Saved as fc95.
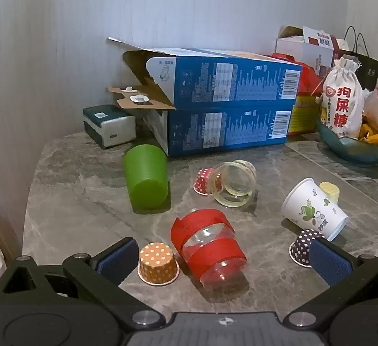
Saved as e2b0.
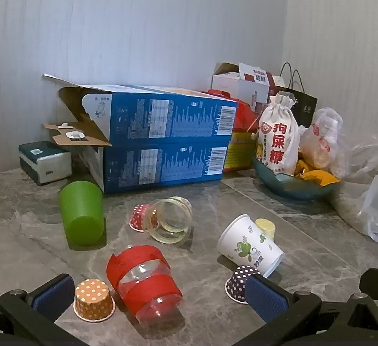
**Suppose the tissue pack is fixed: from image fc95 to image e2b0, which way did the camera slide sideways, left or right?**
Right

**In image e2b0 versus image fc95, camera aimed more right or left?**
Right

